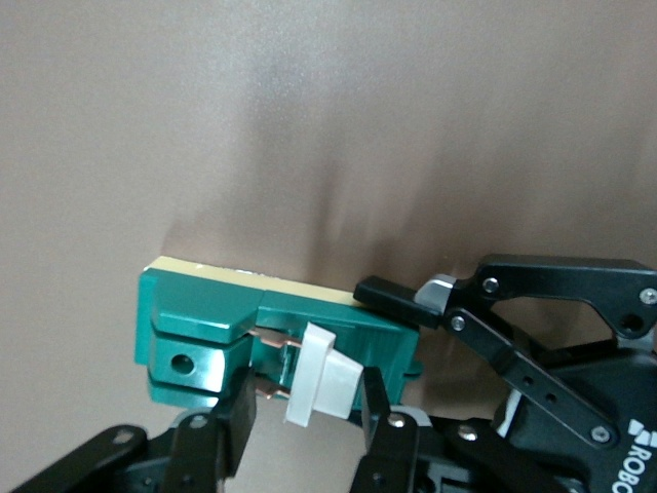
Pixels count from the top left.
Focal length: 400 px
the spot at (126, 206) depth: 17.8 cm.
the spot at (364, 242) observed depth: 18.2 cm.
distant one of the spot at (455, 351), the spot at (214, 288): The spot at (455, 351).
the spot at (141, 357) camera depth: 17.2 cm.
